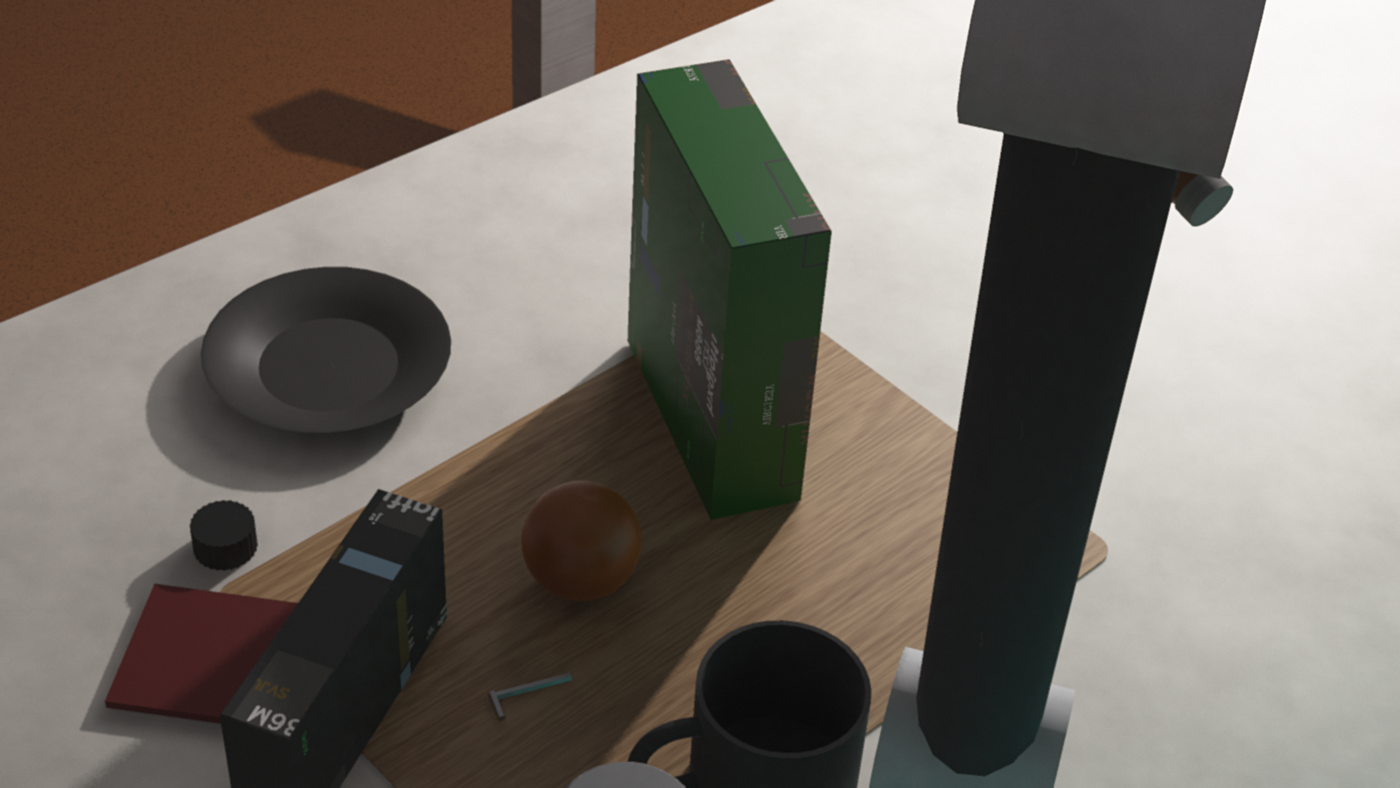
distance camera the tile near column 193, row 651
A: 119.6 cm
B: 235.0 cm
A: 119.6 cm
Can you estimate how far the hex key near column 522, row 690 is from the tile near column 193, row 651?
A: 2.2 cm
B: 17.9 cm
C: 8.9 cm
D: 4.4 cm
B: 17.9 cm
depth from camera for the hex key near column 522, row 690
A: 119.0 cm
B: 75.4 cm
C: 47.7 cm
D: 188.0 cm
A: 119.0 cm
The spot at column 137, row 420 is it farther from camera than the spot at column 1139, row 113?
A: No
B: Yes
B: Yes
